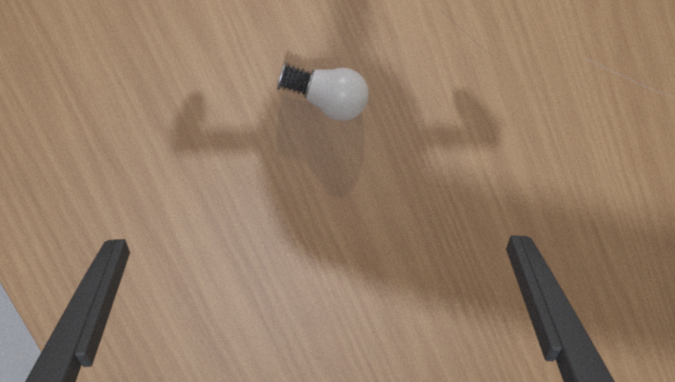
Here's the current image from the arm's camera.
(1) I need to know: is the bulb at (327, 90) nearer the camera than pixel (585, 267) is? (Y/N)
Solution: Y.
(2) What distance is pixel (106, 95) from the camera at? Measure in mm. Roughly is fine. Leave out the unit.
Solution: 209
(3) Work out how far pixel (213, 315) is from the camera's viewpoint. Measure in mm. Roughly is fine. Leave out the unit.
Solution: 230
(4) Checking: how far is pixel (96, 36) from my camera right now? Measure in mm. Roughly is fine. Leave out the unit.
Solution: 204
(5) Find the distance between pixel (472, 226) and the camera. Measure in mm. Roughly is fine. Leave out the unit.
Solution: 229
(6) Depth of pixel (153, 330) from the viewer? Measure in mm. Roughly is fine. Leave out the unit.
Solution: 230
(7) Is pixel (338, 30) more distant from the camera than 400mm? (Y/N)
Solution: N.
